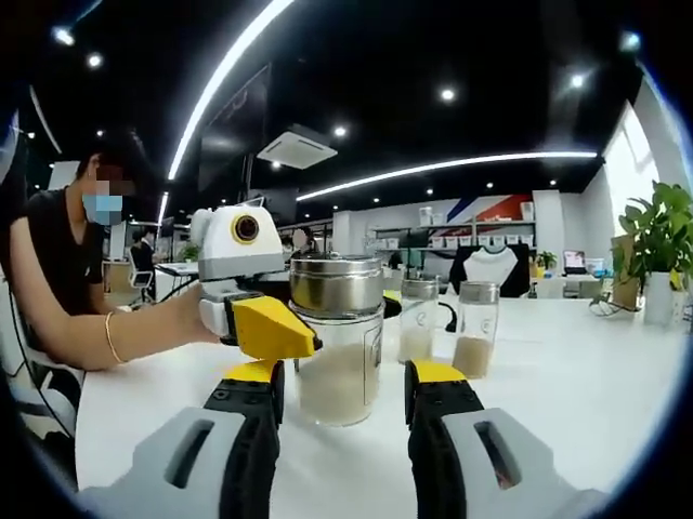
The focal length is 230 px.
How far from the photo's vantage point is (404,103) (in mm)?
2282

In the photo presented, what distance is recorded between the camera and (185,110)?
6.447ft

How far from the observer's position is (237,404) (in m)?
0.063

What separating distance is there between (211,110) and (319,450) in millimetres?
3369

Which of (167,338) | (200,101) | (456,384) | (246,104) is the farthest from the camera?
(200,101)

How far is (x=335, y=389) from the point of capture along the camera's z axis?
9.2 centimetres

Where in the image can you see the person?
(65, 270)

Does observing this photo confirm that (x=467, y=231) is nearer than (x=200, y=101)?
No

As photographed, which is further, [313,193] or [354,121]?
[313,193]

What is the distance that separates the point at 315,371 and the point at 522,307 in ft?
2.676

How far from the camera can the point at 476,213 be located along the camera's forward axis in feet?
14.722

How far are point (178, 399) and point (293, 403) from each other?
0.129 meters

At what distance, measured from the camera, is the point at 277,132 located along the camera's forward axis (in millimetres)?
2781

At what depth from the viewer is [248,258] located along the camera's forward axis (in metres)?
0.181

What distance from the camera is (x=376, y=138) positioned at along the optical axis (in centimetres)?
317.8

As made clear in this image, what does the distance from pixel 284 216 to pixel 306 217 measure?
3.795 metres

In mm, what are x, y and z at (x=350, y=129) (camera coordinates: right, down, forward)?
(81, -1895, 2936)

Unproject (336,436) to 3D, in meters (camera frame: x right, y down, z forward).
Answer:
(-0.007, 0.150, 0.151)

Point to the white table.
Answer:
(563, 411)
